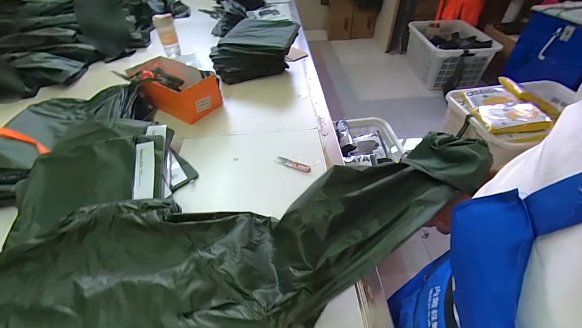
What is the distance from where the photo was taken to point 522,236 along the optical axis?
0.182 metres

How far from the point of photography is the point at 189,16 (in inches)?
69.01

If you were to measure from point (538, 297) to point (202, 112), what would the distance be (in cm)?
88.8

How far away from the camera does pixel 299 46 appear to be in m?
1.324

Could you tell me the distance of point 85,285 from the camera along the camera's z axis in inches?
19.37

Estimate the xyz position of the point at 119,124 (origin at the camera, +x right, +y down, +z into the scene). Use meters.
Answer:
(-0.472, -0.110, 0.740)

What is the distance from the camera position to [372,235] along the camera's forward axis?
0.455 m

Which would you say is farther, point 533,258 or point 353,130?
point 353,130

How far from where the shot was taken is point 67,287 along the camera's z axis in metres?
0.495

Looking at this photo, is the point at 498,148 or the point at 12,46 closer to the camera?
the point at 12,46

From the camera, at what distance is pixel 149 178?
667mm

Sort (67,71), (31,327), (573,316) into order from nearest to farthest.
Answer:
(573,316)
(31,327)
(67,71)

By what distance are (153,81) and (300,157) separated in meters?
0.522

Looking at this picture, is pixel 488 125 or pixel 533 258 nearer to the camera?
pixel 533 258

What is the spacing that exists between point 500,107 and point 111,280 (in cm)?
225.4

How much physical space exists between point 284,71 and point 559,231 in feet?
3.553

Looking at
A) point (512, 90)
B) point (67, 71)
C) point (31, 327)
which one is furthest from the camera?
point (512, 90)

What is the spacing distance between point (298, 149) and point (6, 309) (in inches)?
27.53

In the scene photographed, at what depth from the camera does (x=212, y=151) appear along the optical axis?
0.780 metres

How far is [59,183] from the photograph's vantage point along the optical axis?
657mm

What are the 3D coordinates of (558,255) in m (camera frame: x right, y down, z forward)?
(0.163, 0.056, 0.163)

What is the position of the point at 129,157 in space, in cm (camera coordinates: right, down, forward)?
(-42.6, -1.7, 70.8)

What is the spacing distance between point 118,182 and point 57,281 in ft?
0.853
